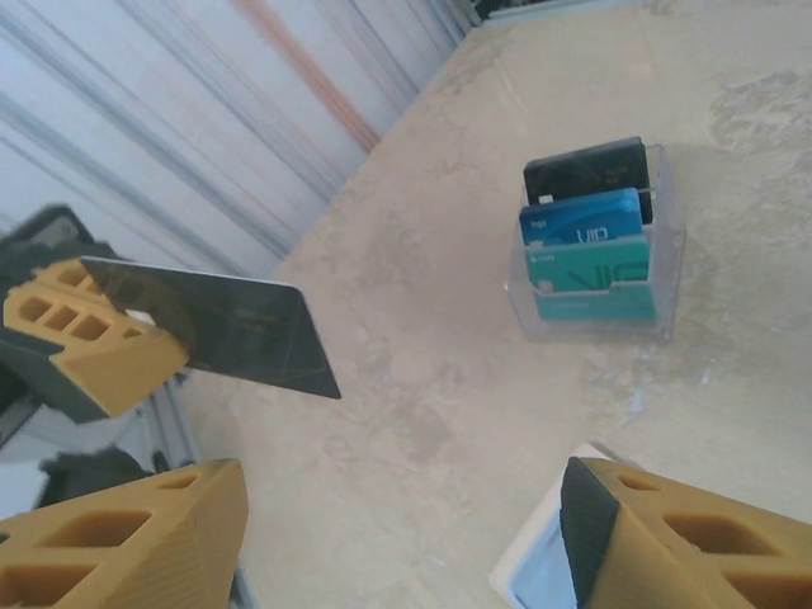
In gripper coordinates, how is the black credit card at (613, 165) offset from the fingertips? Reply in plain English.
Shift 141 mm to the right, 2 mm up and 283 mm forward.

how far sideways is the card holder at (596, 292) from the tool tip
Reply in plain English.
Approximately 124 mm to the right.

